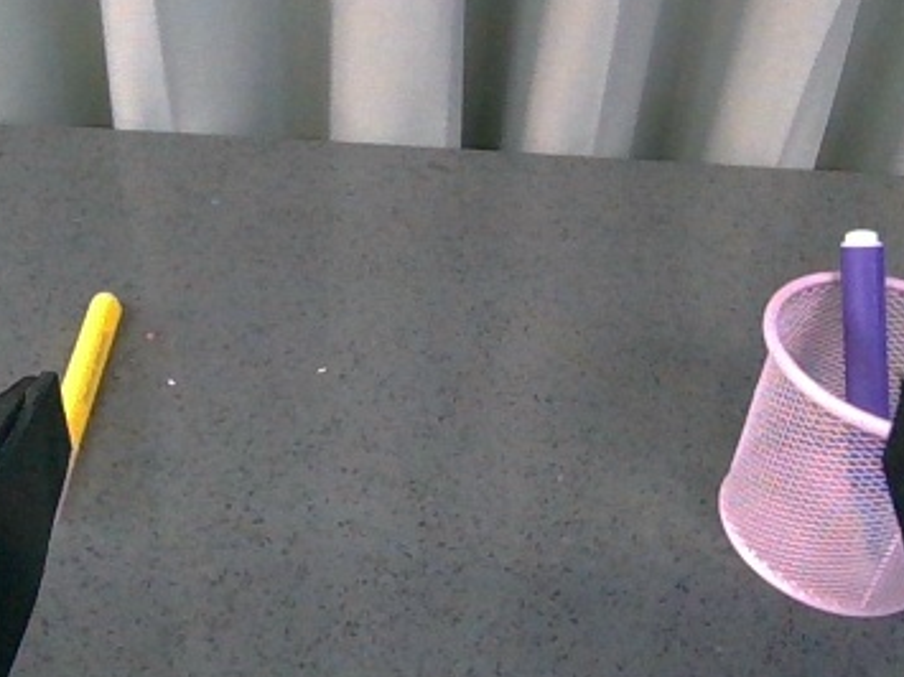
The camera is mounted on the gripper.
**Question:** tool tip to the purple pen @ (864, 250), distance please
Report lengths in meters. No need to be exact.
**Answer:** 0.32 meters

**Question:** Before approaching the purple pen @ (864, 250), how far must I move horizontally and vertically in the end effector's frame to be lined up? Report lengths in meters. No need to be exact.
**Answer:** 0.17 meters to the right; 0.13 meters down

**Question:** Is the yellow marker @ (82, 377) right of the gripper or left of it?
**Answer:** left

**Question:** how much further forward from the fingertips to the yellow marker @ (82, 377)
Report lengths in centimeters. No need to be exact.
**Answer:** 27 centimeters

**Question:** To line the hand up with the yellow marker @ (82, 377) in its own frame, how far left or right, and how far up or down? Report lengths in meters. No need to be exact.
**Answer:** 0.14 meters to the left; 0.22 meters down

